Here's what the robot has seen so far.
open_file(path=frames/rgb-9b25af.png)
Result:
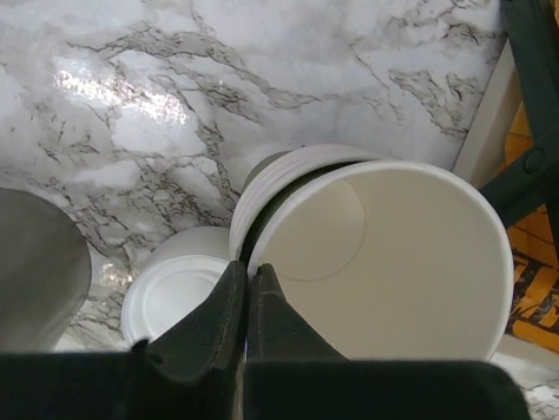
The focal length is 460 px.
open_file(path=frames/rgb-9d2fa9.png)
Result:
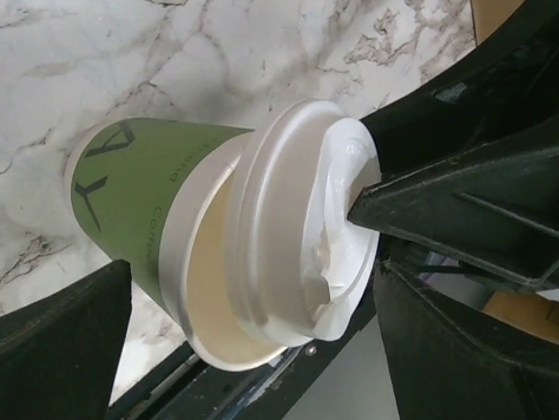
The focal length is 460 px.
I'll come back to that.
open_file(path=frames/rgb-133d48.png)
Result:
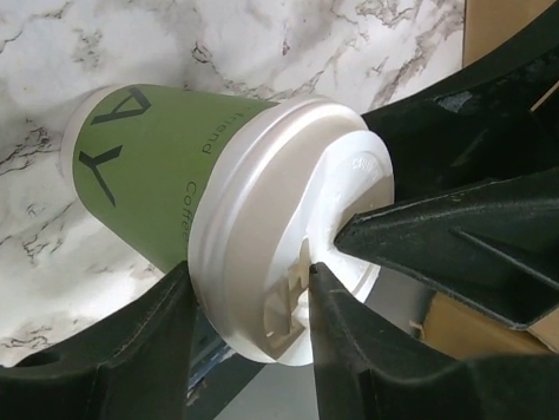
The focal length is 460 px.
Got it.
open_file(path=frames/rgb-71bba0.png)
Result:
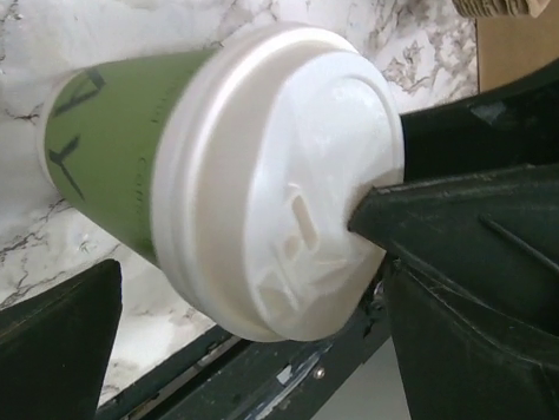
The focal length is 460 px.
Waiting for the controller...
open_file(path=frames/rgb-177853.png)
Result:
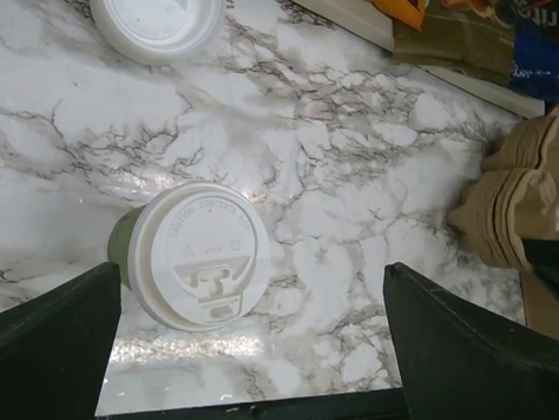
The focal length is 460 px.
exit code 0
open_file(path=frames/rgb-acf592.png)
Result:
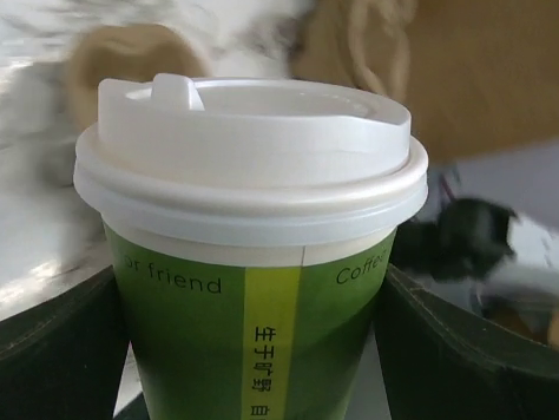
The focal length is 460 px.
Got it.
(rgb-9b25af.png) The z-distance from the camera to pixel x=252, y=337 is 0.09 m.
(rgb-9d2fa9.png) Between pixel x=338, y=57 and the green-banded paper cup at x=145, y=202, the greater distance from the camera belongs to pixel x=338, y=57.
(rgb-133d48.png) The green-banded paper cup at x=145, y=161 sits 0.16 m from the camera.
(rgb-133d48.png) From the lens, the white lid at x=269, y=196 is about 0.13 m away.
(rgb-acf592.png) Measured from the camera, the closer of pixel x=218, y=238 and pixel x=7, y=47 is pixel x=218, y=238.
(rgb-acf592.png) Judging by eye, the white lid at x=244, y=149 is 0.08 m from the camera.
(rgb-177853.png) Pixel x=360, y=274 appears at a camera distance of 0.50 m.
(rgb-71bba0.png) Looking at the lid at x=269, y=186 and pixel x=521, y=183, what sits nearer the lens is the lid at x=269, y=186.
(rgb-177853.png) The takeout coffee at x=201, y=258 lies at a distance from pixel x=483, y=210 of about 0.42 m.
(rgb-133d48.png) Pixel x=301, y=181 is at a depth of 0.13 m.
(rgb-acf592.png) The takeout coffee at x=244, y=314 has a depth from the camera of 0.10 m.
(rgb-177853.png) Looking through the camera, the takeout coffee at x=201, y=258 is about 0.26 m away.
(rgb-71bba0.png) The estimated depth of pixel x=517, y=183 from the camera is 0.13 m.
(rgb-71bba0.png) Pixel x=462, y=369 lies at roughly 0.09 m from the camera.
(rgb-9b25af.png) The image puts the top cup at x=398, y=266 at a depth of 0.20 m.
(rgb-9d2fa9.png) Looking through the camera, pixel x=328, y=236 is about 0.15 m away.
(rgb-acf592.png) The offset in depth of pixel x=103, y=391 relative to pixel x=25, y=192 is -0.14 m.
